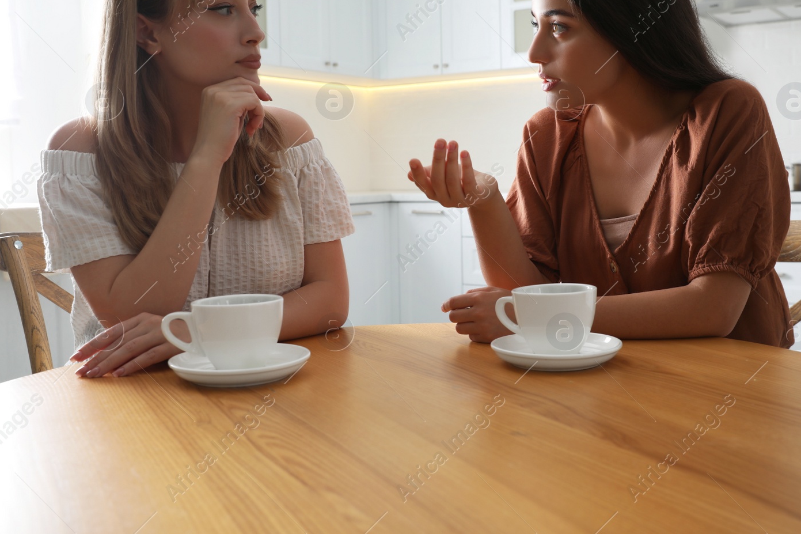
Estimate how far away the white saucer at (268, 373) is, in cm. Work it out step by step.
Edge pixels: (169, 367), (309, 354)
Physical size: about 14.8 cm
Apparent size = sqrt((309 - 169)^2 + (367 - 354)^2) = 141 px
Focal length: about 720 px
Distance from the camera = focal length * physical size / apparent size = 720 * 14.8 / 141 = 75.6 cm
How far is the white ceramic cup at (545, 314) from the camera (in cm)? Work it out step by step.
Edge pixels: (495, 313), (595, 313)
Physical size: about 11.2 cm
Apparent size = 595 - 495 = 100 px
Distance from the camera = focal length * physical size / apparent size = 720 * 11.2 / 100 = 80.6 cm
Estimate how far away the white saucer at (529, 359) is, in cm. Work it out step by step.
Edge pixels: (492, 349), (622, 345)
Physical size: about 14.2 cm
Apparent size = sqrt((622 - 492)^2 + (349 - 345)^2) = 130 px
Distance from the camera = focal length * physical size / apparent size = 720 * 14.2 / 130 = 78.6 cm
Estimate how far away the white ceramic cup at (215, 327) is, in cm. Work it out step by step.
Edge pixels: (161, 330), (280, 330)
Physical size: about 12.7 cm
Apparent size = 280 - 161 = 119 px
Distance from the camera = focal length * physical size / apparent size = 720 * 12.7 / 119 = 76.8 cm
